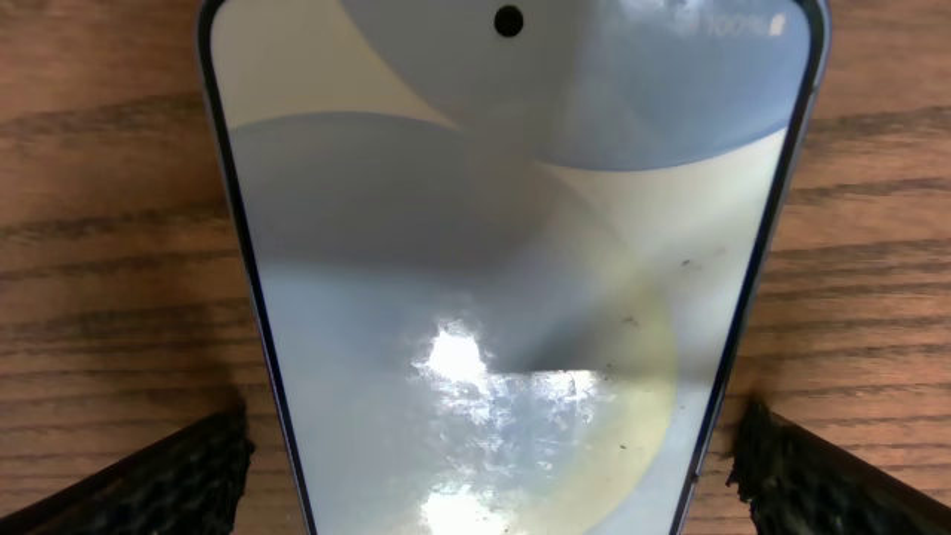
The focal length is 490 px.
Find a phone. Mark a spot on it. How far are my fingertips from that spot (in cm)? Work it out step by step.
Where the fingertips would meet: pixel (472, 439), depth ≈ 9.5 cm
Phone: pixel (507, 164), depth ≈ 6.3 cm
Forward = object depth - fingertip depth = 6.3 - 9.5 = -3.2 cm
Right of the fingertips ≈ 0.5 cm
Down from the fingertips ≈ -4.7 cm
Straight-line distance = sqrt(forward^2 + right^2 + down^2) = sqrt((-3.2)^2 + 0.5^2 + (-4.7)^2) = 5.7 cm
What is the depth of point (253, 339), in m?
0.086
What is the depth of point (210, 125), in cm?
6.8
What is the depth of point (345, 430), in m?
0.085
